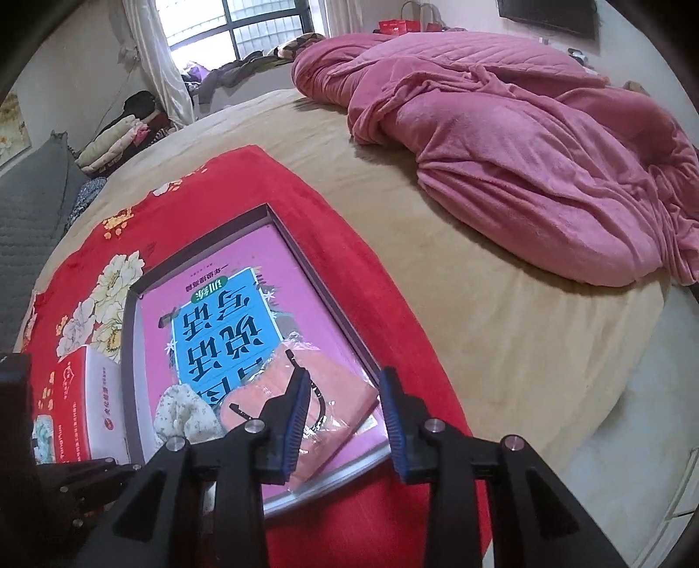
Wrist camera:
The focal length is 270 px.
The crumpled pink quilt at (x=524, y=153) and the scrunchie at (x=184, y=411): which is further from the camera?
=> crumpled pink quilt
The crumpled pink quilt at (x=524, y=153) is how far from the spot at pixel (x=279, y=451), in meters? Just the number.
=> 0.318
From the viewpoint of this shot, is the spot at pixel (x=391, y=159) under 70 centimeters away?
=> Yes.
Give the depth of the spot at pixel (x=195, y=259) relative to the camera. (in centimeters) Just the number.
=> 30.3
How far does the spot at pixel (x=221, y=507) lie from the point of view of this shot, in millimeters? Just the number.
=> 44
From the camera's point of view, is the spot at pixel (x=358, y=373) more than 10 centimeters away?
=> Yes.
